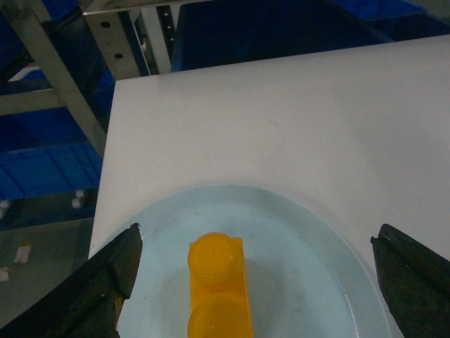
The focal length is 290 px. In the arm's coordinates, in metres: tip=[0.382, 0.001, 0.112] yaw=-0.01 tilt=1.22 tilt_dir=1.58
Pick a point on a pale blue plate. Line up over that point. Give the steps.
Pale blue plate: at (309, 282)
Where the gripper would land: (259, 310)
Gap right in the image ≈ 0.033 m
Gap up in the image ≈ 0.015 m
Image right, in the arm's axes = (cos(yaw), sin(yaw)) = (cos(-0.01), sin(-0.01)) = (1.000, -0.010)
Image up, in the arm's axes = (-sin(yaw), cos(yaw)) = (0.010, 1.000)
Move = gap right × image right + gap up × image up = 0.033 × (1.000, -0.010) + 0.015 × (0.010, 1.000) = (0.033, 0.015) m
New position = tip + move = (0.382, 0.001) + (0.033, 0.015) = (0.415, 0.016) m
Distance to move = √(0.033² + 0.015²) = 0.036 m
Lined up before moving (within 0.02 m)? 0.036 ≥ 0.02, so no
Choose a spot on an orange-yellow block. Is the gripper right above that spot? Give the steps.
Orange-yellow block: at (219, 289)
Where the gripper would land: (259, 310)
Gap right in the image ≈ -0.019 m
Gap up in the image ≈ -0.001 m
Image right, in the arm's axes = (cos(yaw), sin(yaw)) = (cos(-0.01), sin(-0.01)) = (1.000, -0.010)
Image up, in the arm's axes = (-sin(yaw), cos(yaw)) = (0.010, 1.000)
Move = gap right × image right + gap up × image up = -0.019 × (1.000, -0.010) + (-0.001) × (0.010, 1.000) = (-0.019, -0.001) m
New position = tip + move = (0.382, 0.001) + (-0.019, -0.001) = (0.363, 0.000) m
Distance to move = √((-0.019)² + (-0.001)²) = 0.019 m
Lined up (within 0.02 m)? 0.019 < 0.02, so yes
